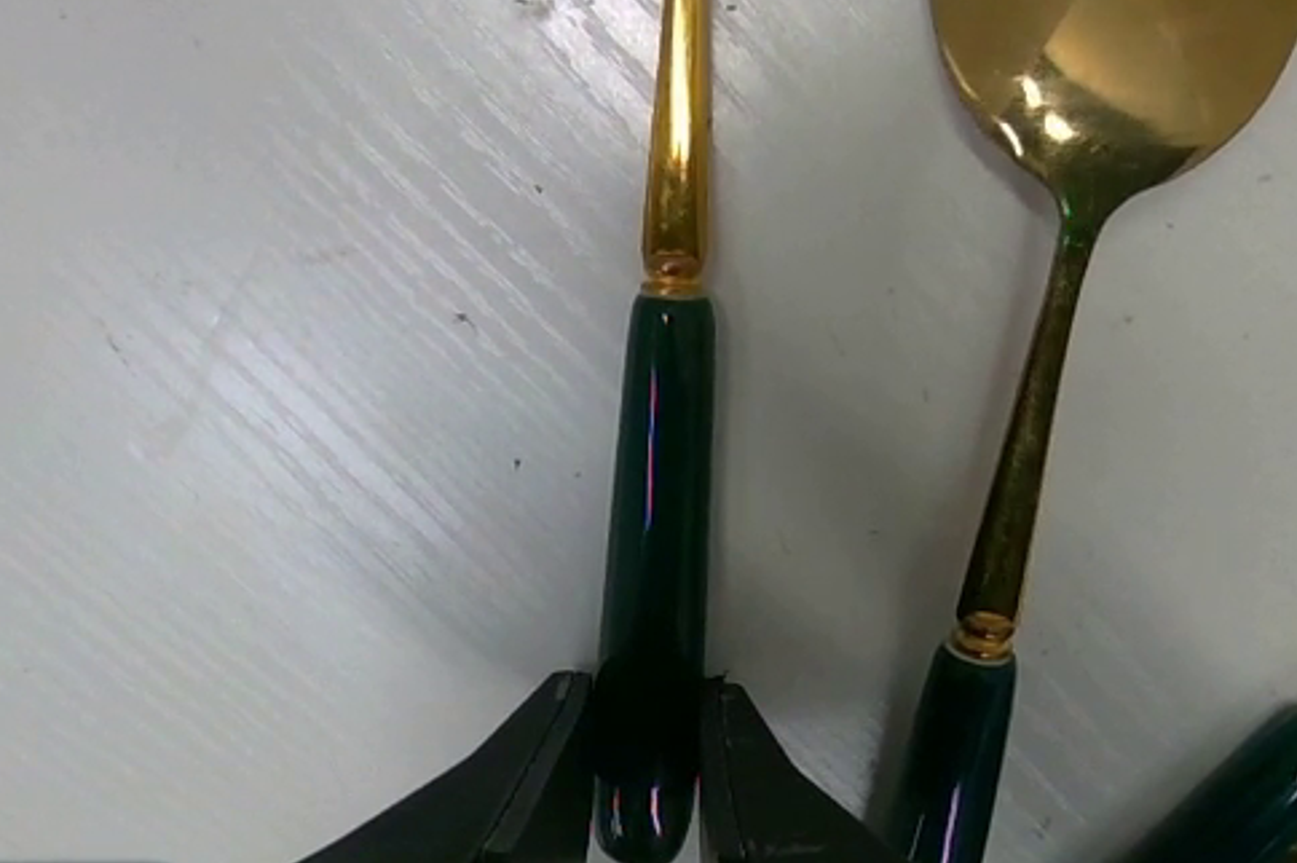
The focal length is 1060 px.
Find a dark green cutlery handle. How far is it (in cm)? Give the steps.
Location: (647, 692)
Opposite edges: (605, 578), (707, 583)
Size in the image = √((707 - 605)² + (583 - 578)²) = 102 px
Physical size ≈ 1.3 cm
Distance = focal length × physical size / size in the image = 1060 × 1.3 / 102 = 13.5 cm
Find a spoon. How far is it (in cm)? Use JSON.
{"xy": [1105, 52], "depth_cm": 11.4}
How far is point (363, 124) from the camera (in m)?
0.127
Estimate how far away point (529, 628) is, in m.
0.148
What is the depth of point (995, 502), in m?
0.135
